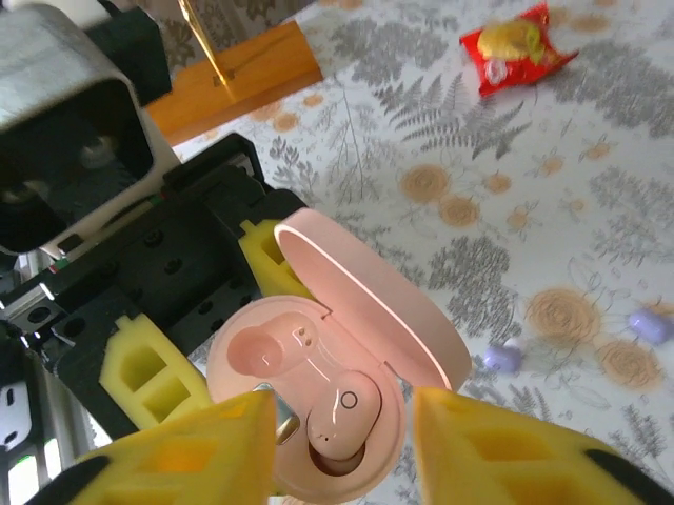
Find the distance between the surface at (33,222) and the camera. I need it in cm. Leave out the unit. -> 9.3
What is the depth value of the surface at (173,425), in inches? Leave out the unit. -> 2.9
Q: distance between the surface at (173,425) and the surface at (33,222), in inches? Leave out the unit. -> 2.3
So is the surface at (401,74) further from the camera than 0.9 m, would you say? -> No.
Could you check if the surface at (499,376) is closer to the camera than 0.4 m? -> Yes.
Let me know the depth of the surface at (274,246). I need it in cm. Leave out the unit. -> 13.2
